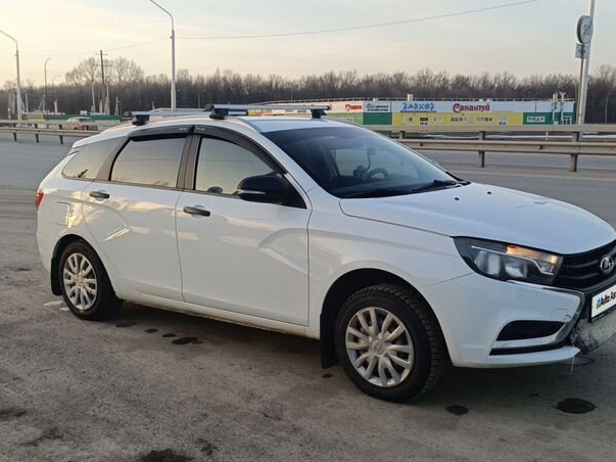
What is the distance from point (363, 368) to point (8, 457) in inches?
80.6

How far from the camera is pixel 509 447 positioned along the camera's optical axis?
3.54 metres

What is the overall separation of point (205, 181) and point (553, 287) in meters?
2.58

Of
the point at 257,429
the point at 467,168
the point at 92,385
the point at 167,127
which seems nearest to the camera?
the point at 257,429

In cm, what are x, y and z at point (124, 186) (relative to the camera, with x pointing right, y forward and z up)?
(-150, 557, 36)

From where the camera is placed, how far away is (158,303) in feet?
17.7

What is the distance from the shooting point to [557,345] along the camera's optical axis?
3818mm

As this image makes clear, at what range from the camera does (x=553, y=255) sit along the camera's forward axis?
150 inches

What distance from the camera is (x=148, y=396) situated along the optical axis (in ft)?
14.1

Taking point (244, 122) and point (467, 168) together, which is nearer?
point (244, 122)

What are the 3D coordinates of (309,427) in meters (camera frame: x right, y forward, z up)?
(0.01, 3.82, -1.11)

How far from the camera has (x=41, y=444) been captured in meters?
3.68

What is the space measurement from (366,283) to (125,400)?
167 centimetres

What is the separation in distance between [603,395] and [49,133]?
37.0 metres

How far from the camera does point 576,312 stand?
3.80 metres

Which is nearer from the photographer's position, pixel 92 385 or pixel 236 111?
pixel 92 385

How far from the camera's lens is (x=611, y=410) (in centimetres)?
393

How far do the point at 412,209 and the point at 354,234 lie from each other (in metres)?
0.39

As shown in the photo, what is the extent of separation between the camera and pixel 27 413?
4060 millimetres

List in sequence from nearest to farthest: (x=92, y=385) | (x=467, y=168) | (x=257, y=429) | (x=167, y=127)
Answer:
(x=257, y=429) → (x=92, y=385) → (x=167, y=127) → (x=467, y=168)

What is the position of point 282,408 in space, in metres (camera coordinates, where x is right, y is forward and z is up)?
(-0.15, 4.09, -1.07)

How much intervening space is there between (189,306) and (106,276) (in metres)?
1.00

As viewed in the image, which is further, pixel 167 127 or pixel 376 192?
pixel 167 127
